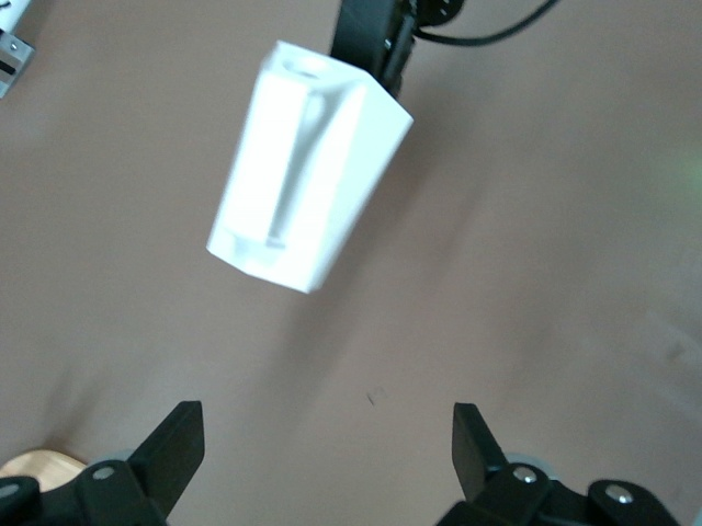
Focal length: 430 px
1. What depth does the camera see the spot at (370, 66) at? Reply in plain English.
The depth of the spot at (370, 66) is 306 millimetres.
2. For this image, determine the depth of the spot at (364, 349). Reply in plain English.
The depth of the spot at (364, 349) is 598 millimetres.
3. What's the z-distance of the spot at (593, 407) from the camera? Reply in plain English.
Judging by eye, the spot at (593, 407) is 616 millimetres from the camera.
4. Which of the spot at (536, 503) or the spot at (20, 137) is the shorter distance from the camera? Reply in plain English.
In the depth comparison of the spot at (536, 503) and the spot at (20, 137), the closer one is the spot at (536, 503).
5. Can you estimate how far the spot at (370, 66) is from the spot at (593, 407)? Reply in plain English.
The distance separating the spot at (593, 407) and the spot at (370, 66) is roughly 577 millimetres.
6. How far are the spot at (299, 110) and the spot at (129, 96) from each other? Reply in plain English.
The spot at (299, 110) and the spot at (129, 96) are 447 millimetres apart.
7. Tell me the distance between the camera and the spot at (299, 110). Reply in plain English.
The distance from the camera to the spot at (299, 110) comes out to 249 millimetres.
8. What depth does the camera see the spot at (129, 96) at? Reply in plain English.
The spot at (129, 96) sits 574 millimetres from the camera.
